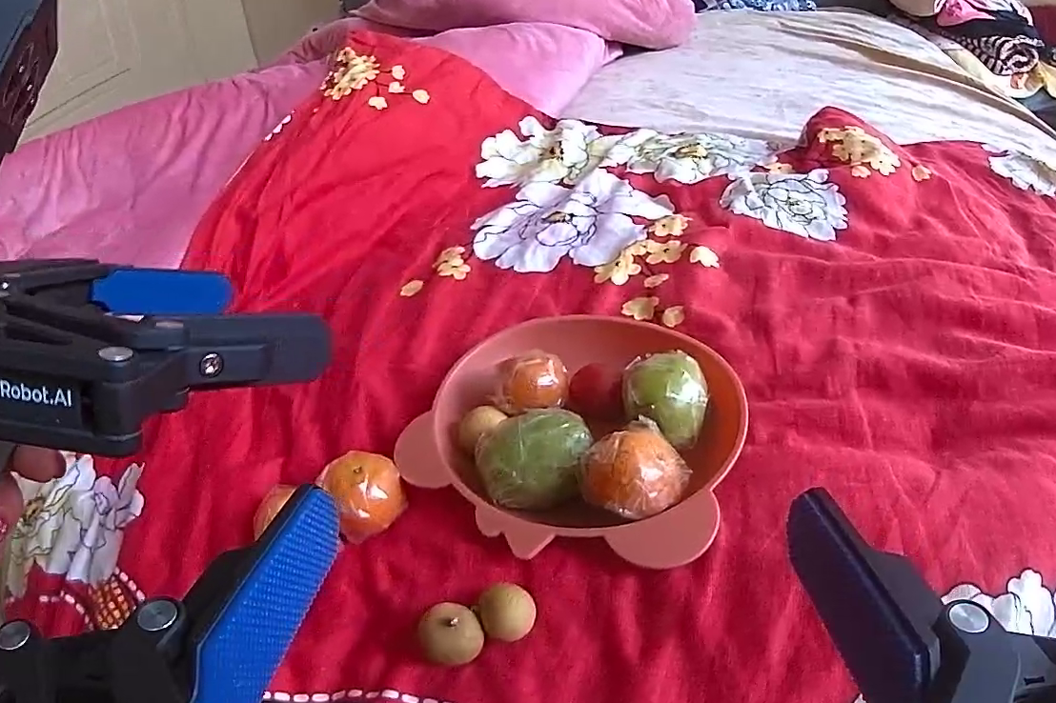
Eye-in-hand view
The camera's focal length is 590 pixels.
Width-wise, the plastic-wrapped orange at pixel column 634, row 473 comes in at 0.04 m.
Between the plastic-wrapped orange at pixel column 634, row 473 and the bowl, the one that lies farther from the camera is the bowl.
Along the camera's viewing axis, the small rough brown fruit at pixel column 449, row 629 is 0.20 m out.
